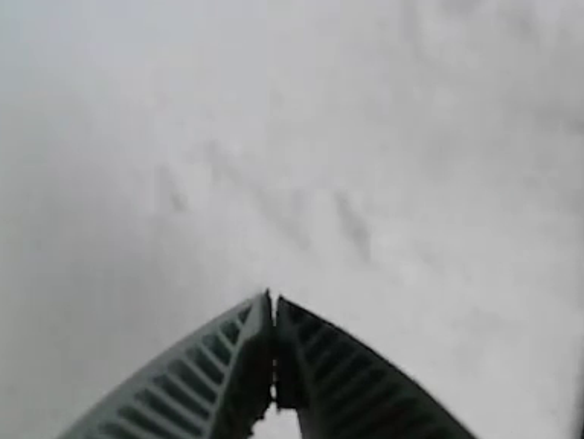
direct distance the spot at pixel (165, 281)–the spot at pixel (446, 256) (inches): 3.9
depth to the spot at pixel (3, 269) (inches): 10.7
the spot at pixel (578, 392) camera depth (inches): 7.9
